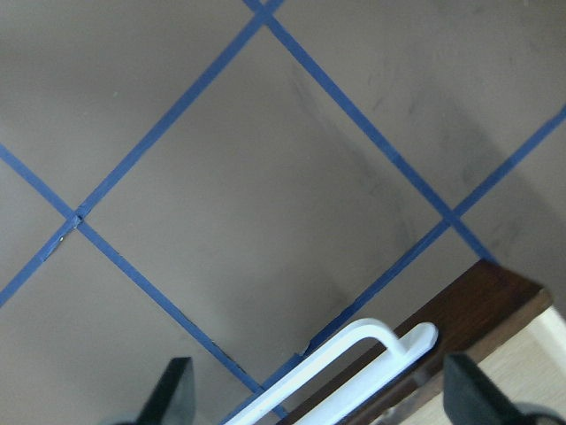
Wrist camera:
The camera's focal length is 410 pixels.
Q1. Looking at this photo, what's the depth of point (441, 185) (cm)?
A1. 36.9 cm from the camera.

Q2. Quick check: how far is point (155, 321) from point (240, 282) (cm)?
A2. Around 9.0 cm, point to point.

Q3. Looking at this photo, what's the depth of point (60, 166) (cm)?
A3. Roughly 36.1 cm.

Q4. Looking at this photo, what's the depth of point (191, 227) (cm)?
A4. Depth: 37.2 cm.

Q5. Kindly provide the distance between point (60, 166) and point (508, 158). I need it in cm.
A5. Around 39.8 cm, point to point.

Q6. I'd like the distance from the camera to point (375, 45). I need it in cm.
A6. Somewhere near 34.7 cm.

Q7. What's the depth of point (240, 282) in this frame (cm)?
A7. 38.2 cm.

